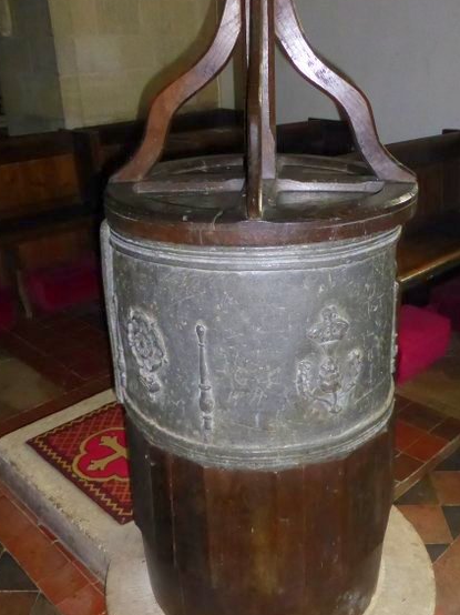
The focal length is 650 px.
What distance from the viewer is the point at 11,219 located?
4.45 m

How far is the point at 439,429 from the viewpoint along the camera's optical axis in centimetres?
299

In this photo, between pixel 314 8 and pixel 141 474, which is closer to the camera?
pixel 141 474

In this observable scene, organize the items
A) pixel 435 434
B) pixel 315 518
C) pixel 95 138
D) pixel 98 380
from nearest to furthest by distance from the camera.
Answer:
pixel 315 518, pixel 435 434, pixel 98 380, pixel 95 138

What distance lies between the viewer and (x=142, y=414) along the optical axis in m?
1.59

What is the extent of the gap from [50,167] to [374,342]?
12.0 feet

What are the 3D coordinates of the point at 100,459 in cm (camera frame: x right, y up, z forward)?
(-53, -62, 268)

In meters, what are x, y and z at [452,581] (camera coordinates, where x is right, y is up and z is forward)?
(0.76, -0.93, 2.14)

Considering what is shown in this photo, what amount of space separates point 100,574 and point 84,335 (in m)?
2.02

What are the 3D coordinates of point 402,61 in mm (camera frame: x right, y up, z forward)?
(1195, 1694, 4438)

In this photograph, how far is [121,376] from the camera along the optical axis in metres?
1.66

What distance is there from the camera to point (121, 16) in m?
5.22

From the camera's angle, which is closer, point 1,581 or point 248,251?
point 248,251

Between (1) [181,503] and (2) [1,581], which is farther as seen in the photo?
(2) [1,581]

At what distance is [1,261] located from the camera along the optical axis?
4.38 meters

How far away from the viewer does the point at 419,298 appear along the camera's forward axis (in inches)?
174

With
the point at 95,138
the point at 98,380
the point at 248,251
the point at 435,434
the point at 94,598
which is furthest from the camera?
the point at 95,138

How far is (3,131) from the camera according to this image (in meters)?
6.33

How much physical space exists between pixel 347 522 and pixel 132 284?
2.60 feet

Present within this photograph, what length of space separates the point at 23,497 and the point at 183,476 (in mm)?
1359

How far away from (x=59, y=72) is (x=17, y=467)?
3.41 m

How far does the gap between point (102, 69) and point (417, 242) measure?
293 cm

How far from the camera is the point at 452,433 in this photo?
116 inches
